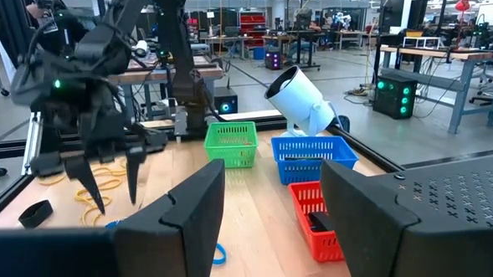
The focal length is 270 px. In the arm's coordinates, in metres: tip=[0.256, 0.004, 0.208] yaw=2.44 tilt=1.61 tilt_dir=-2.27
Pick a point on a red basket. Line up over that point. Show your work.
Red basket: pixel (306, 193)
Spot straight below the gripper: below the image
Gap right in the image ~ 0.069 m
Gap up in the image ~ 0.267 m
Image right, in the arm's axes = (cos(yaw), sin(yaw)) = (cos(2.44), sin(2.44)) = (-0.764, 0.645)
Image up, in the arm's axes = (-sin(yaw), cos(yaw)) = (-0.645, -0.764)
Move = gap right * image right + gap up * image up = 0.069 * (-0.764, 0.645) + 0.267 * (-0.645, -0.764) = (-0.225, -0.159) m
Goal = tip + move = (0.256, 0.004) + (-0.225, -0.159) = (0.031, -0.155) m
Length of the move = sqrt((-0.225)**2 + (-0.159)**2) = 0.276 m
Already lined up (within 0.02 m)? 0.276 >= 0.02, so no
